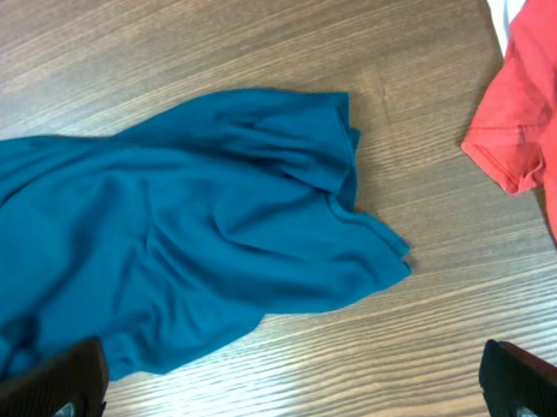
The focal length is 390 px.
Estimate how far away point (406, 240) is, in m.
0.364
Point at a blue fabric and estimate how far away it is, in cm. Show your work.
Pixel: (173, 228)
Endpoints: (119, 133), (172, 368)
Size in pixels = √((172 - 119)² + (368 - 133)²) = 241 px
Actual size ≈ 24.5 cm
Distance from the camera = focal length × actual size / size in pixels = 390 × 24.5 / 241 = 39.6 cm
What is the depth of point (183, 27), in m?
0.362
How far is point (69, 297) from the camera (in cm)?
41.1
